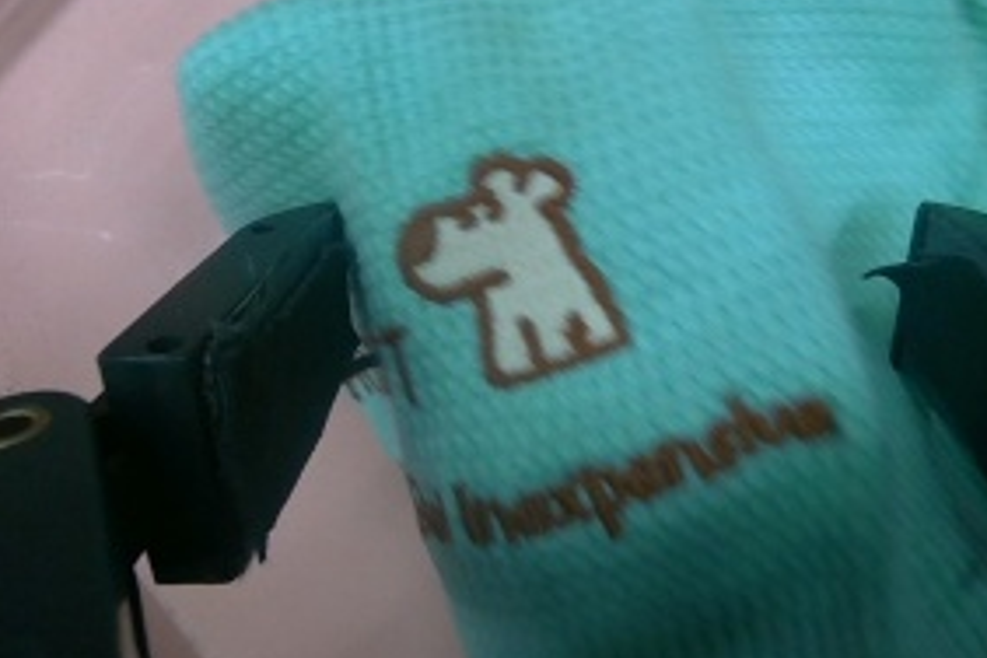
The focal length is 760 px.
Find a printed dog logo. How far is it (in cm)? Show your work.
Pixel: (491, 243)
Edges: (472, 183), (542, 377)
Apparent size = √((542 − 472)² + (377 − 183)²) = 206 px
Actual size ≈ 2.3 cm
Depth = focal length × actual size ÷ apparent size = 760 × 2.3 ÷ 206 = 8.5 cm
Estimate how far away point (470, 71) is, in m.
0.09
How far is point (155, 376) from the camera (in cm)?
6.5
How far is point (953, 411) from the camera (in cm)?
8.6
